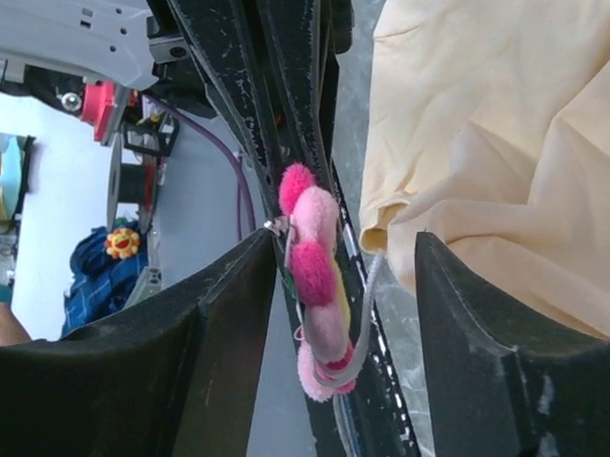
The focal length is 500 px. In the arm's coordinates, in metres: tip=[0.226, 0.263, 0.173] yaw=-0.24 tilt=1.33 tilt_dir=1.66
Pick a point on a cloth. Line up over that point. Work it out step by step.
Cloth: pixel (607, 128)
Spot straight below the gripper: (343, 240)
Gap right in the image ≈ 0.011 m
Gap up in the image ≈ 0.071 m
Image right, in the arm's axes = (cos(yaw), sin(yaw)) = (cos(-0.24), sin(-0.24)) = (0.971, -0.238)
Image up, in the arm's axes = (-sin(yaw), cos(yaw)) = (0.238, 0.971)
Move = gap right × image right + gap up × image up = 0.011 × (0.971, -0.238) + 0.071 × (0.238, 0.971) = (0.028, 0.066) m
Goal = tip + move = (0.226, 0.263) + (0.028, 0.066) = (0.254, 0.329) m
Distance to move = √(0.028² + 0.066²) = 0.072 m
Lined up already (within 0.02 m)? 0.072 ≥ 0.02, so no
